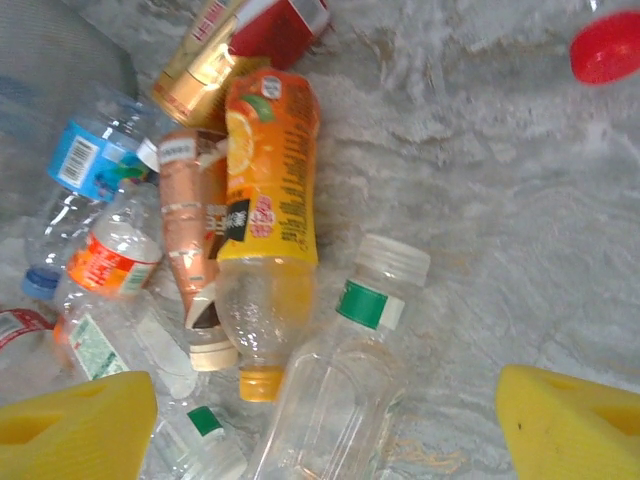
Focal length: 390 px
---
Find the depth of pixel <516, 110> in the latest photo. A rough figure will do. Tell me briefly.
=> Maybe 23 cm.
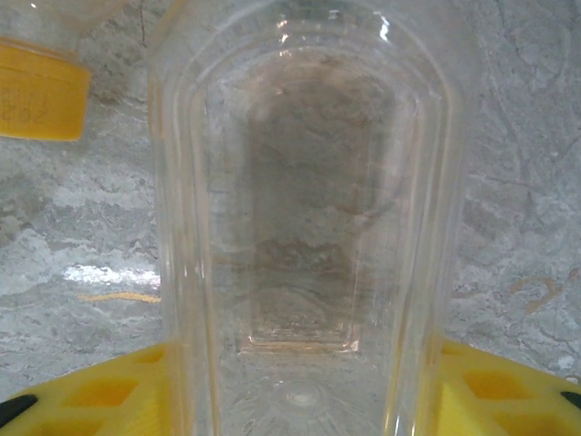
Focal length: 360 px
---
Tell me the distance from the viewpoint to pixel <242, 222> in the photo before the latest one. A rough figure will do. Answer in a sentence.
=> It's roughly 23 cm from the lens.
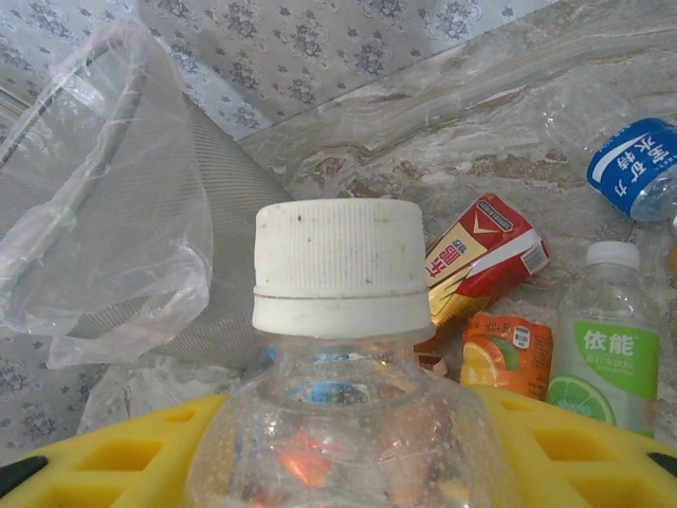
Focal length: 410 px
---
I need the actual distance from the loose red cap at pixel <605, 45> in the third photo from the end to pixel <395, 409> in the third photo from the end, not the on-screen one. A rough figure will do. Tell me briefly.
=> About 22 cm, straight-line.
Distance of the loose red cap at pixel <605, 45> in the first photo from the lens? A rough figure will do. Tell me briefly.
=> Close to 18 cm.
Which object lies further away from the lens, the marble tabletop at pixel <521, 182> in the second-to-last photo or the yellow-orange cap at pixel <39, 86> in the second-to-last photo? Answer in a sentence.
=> The marble tabletop is deeper.
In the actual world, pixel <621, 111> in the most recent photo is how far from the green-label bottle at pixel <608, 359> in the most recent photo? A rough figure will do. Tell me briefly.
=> Close to 19 cm.
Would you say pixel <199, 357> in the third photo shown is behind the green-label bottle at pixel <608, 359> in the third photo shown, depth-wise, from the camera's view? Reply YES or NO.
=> YES
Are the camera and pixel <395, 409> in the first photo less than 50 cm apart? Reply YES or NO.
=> YES
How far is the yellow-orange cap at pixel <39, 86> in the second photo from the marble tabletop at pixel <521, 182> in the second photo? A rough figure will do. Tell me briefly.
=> Around 13 cm.
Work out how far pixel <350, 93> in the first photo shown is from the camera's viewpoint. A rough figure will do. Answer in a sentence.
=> The camera is 28 cm from pixel <350, 93> in the first photo shown.
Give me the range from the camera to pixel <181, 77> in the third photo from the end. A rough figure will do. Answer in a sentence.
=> I'd estimate 27 cm.
